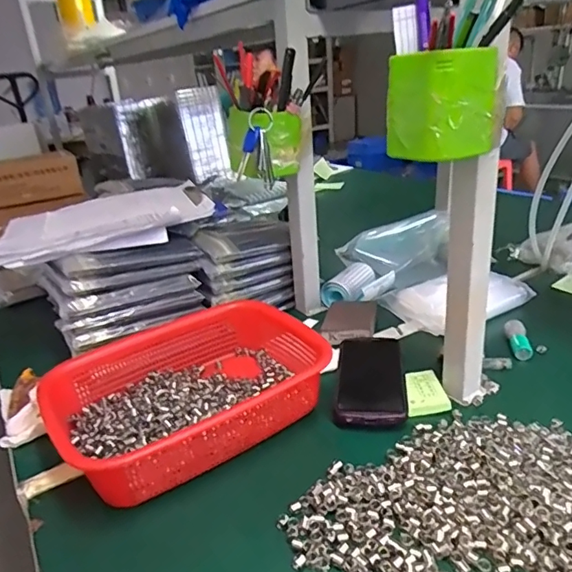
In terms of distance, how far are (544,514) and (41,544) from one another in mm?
424

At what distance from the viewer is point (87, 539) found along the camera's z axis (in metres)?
0.444

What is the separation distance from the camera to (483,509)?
417 millimetres

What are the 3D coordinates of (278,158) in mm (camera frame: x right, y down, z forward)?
(-10, -169, 670)

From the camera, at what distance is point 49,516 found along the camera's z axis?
1.537 feet

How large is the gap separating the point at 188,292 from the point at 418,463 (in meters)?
0.405

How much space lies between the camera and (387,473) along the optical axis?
46.4 centimetres

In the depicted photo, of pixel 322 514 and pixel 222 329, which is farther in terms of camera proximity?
pixel 222 329

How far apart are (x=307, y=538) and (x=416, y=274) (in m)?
0.663

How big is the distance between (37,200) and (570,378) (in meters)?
1.419

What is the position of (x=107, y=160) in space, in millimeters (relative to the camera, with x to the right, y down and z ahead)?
(-825, -582, 2328)

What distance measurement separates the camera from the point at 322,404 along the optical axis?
1.910ft

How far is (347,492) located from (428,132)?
0.318 m

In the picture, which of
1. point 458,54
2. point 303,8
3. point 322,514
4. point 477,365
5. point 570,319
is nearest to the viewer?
point 458,54

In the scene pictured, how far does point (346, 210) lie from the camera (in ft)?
5.952

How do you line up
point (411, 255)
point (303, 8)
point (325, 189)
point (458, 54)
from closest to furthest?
point (458, 54) → point (303, 8) → point (411, 255) → point (325, 189)

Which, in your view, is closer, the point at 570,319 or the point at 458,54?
the point at 458,54

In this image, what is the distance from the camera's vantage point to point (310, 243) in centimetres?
78.0

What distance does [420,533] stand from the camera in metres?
0.408

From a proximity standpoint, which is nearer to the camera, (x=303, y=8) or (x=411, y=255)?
(x=303, y=8)

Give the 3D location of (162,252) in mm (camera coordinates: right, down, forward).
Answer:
(-174, -48, 712)

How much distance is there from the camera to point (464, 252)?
49.9cm

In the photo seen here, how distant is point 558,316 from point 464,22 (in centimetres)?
52.2
